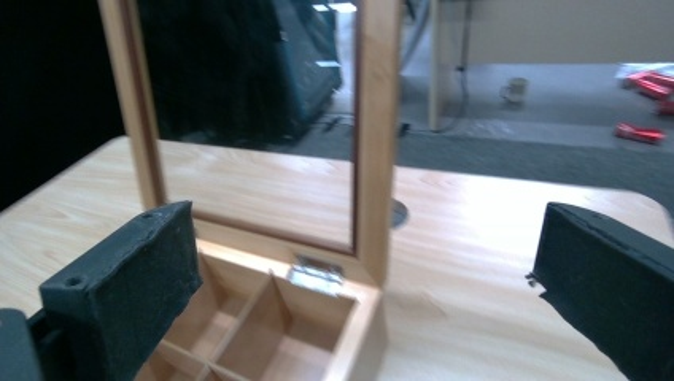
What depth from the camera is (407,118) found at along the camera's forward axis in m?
1.764

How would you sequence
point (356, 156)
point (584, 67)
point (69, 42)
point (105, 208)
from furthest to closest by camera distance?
point (584, 67) > point (69, 42) > point (105, 208) > point (356, 156)

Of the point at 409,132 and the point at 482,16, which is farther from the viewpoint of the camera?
the point at 409,132

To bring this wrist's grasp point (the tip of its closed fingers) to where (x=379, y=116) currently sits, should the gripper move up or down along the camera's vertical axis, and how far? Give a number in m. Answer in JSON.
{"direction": "up", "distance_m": 0.047}

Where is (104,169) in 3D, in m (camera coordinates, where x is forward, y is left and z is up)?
(0.563, 0.381, 0.035)

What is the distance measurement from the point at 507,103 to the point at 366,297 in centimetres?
177.0

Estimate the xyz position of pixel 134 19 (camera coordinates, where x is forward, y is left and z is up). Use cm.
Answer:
(25.7, 15.1, 12.8)

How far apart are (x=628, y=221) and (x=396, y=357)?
0.252 m

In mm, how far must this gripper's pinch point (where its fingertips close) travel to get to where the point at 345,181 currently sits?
139

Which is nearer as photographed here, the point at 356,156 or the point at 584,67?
the point at 356,156

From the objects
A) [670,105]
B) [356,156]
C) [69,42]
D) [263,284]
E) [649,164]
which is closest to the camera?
[356,156]

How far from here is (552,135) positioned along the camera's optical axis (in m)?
1.463

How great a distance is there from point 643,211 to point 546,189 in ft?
0.266

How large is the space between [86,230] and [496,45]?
1410 mm

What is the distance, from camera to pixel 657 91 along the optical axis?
152.4 cm

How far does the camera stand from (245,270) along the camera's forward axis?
0.263 m

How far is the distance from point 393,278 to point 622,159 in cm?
142.4

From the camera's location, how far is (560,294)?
0.082 m

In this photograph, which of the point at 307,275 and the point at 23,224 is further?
the point at 23,224

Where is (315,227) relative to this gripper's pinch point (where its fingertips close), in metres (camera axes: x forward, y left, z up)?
(0.134, 0.024, -0.020)

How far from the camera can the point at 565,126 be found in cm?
149.7

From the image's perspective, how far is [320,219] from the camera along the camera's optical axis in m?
0.248

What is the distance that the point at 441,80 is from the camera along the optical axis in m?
1.622

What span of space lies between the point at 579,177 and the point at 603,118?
1.498 feet

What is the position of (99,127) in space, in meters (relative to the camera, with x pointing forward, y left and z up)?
(1.080, 0.746, 0.197)

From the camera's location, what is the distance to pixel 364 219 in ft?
0.712

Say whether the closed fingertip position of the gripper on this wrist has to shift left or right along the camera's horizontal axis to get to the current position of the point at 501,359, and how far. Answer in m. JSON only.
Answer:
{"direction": "right", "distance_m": 0.110}
